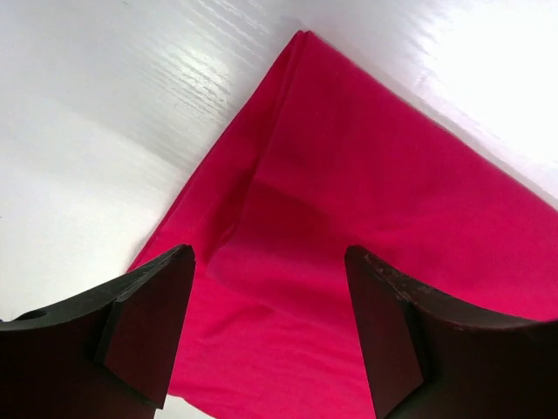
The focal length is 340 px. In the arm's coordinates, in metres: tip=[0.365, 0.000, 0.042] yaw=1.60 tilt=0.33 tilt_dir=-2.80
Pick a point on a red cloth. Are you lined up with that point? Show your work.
Red cloth: pixel (326, 165)
Going straight down, the gripper lands at: (275, 217)
Gap right in the picture ≈ 0.024 m
Gap up in the picture ≈ 0.029 m
Picture right, in the arm's axes = (cos(yaw), sin(yaw)) = (cos(1.60), sin(1.60)) = (-0.029, 1.000)
Picture up, in the arm's axes = (-sin(yaw), cos(yaw)) = (-1.000, -0.029)
Move = gap right * picture right + gap up * picture up = 0.024 * (-0.029, 1.000) + 0.029 * (-1.000, -0.029) = (-0.030, 0.023) m
Goal = tip + move = (0.365, 0.000) + (-0.030, 0.023) = (0.335, 0.023) m
Length of the move = sqrt((-0.030)^2 + 0.023^2) = 0.038 m
Lined up (within 0.02 m)? 0.038 >= 0.02, so no
